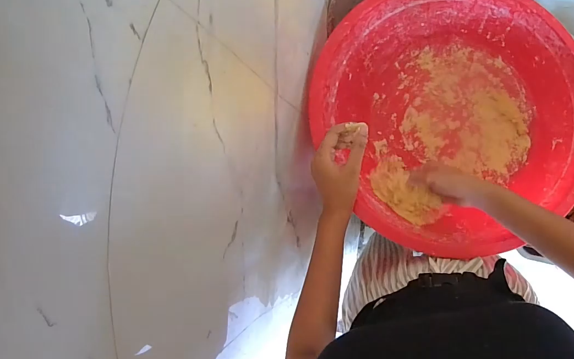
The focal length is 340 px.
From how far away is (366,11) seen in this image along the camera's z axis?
1.524 feet

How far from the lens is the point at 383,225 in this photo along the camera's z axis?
1.497ft

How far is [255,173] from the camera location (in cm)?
40.2

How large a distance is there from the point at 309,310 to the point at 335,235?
104 millimetres

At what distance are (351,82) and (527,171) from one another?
1.157 feet

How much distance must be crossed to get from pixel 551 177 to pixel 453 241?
209 mm

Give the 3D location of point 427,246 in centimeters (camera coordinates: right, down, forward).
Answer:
(19.2, 9.1, 43.1)

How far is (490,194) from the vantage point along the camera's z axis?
1.251ft

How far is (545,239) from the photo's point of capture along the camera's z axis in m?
0.32

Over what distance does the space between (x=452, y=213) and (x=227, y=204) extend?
38.4cm

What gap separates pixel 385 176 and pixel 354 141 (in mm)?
132

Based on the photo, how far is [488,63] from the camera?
531mm

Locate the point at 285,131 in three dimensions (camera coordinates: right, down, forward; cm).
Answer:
(-0.4, -6.7, 46.9)

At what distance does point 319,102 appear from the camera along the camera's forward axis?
1.609ft

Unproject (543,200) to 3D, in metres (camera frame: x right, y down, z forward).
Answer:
(0.385, 0.021, 0.406)

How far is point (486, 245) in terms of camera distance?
0.41 metres

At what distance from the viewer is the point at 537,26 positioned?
0.39 m
